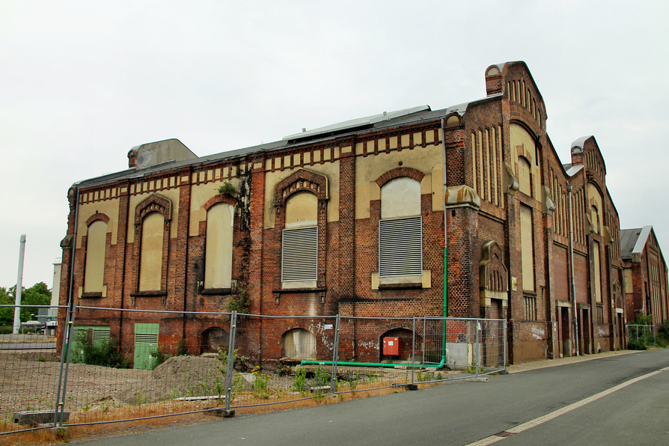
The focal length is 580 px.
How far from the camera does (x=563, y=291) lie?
2956cm

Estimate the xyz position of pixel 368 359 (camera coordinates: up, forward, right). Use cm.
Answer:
(-476, 2030, 119)

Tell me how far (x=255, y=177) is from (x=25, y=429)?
17.6 metres

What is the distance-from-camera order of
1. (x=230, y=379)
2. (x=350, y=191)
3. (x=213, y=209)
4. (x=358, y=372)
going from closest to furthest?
(x=230, y=379) → (x=358, y=372) → (x=350, y=191) → (x=213, y=209)

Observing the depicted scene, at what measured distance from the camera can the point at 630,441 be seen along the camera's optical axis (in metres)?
7.64

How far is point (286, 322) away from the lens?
22.7 meters

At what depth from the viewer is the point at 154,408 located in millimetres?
10107

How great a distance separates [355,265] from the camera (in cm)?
2129

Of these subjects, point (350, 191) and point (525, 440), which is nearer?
point (525, 440)

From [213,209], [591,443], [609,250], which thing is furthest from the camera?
[609,250]

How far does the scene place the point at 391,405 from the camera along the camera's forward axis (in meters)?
11.3

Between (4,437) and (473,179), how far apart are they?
16.4 metres

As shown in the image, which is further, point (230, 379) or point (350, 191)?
point (350, 191)

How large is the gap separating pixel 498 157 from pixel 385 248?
635 cm

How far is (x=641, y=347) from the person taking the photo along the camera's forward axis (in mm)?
40338

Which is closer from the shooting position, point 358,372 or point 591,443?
point 591,443

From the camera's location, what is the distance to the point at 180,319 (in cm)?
2573

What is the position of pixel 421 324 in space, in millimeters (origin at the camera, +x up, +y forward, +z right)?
(-3414, 19543, 2939)

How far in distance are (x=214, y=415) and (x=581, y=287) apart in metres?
27.9

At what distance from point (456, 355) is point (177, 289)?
13.6 m

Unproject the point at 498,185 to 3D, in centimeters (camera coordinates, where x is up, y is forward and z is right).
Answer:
(146, 2270, 644)

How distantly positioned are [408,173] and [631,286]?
35.7m

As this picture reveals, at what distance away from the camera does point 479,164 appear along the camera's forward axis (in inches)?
835
